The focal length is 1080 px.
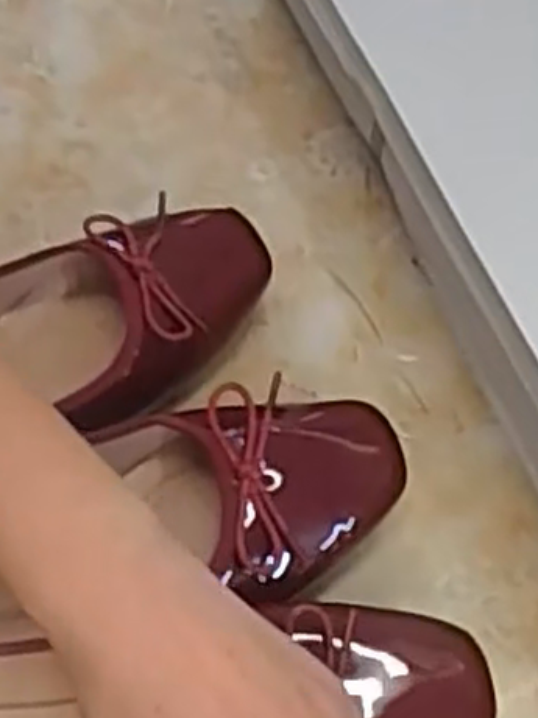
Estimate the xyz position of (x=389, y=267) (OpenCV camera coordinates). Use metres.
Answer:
(0.055, -0.041, 0.509)

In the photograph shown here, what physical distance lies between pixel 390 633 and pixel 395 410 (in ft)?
0.383

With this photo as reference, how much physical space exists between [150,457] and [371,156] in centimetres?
19.4

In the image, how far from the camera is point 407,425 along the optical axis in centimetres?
47.3

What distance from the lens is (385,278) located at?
0.506 metres

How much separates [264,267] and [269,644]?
0.642 feet

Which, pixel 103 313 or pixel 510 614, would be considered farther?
pixel 103 313

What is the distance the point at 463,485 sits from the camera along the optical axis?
46.0 cm

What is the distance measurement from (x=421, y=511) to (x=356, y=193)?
167 mm

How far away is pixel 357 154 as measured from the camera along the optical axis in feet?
1.770

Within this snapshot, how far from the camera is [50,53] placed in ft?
1.895

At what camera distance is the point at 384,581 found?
1.391 ft

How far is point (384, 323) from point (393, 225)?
51mm

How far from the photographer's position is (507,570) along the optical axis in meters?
0.438

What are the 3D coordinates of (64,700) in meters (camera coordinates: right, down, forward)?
(-0.075, 0.126, 0.386)

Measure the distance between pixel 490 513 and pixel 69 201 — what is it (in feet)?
0.805

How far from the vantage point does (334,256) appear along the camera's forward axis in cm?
51.7

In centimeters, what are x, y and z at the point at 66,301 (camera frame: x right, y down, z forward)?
(-9.1, -2.5, 48.4)

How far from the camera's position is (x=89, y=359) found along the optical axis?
47.8 centimetres
